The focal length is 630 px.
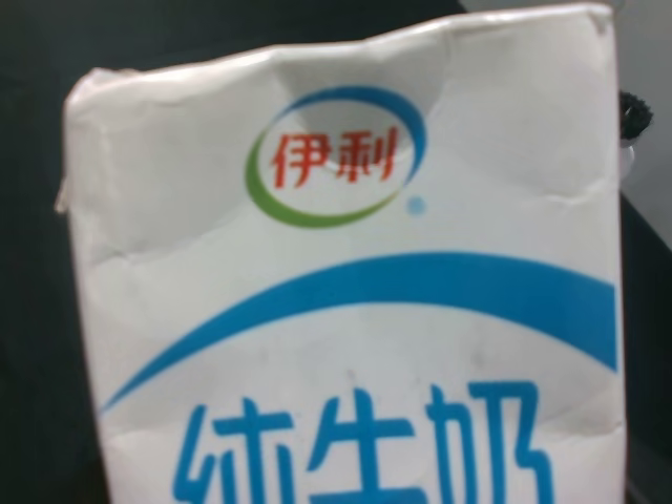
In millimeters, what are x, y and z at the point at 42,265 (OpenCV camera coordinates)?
(-178, 5, 390)

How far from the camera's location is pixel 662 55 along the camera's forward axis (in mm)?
436

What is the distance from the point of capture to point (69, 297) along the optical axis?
38.3 cm

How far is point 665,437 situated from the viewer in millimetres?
407

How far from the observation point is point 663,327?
0.452 metres

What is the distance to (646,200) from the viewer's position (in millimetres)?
496

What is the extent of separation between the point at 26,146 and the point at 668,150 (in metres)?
0.451

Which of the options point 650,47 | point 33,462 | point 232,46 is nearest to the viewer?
point 33,462

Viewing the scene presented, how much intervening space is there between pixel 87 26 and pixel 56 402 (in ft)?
0.983

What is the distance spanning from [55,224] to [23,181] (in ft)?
0.135

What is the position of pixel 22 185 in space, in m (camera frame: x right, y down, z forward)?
(-0.203, -0.046, 0.417)

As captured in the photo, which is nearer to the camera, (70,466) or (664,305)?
(70,466)

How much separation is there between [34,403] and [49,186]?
147mm

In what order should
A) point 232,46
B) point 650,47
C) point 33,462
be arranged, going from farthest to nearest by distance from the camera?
point 232,46 > point 650,47 > point 33,462

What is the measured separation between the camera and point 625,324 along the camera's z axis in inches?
17.60

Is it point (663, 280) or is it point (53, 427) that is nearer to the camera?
point (53, 427)

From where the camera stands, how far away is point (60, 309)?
14.86 inches

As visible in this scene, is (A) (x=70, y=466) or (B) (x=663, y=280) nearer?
(A) (x=70, y=466)

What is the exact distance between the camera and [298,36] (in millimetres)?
534

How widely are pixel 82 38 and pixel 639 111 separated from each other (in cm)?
39.8

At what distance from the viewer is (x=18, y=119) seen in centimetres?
44.3

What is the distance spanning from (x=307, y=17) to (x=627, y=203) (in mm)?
306

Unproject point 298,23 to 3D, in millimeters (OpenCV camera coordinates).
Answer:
(-30, -198, 542)
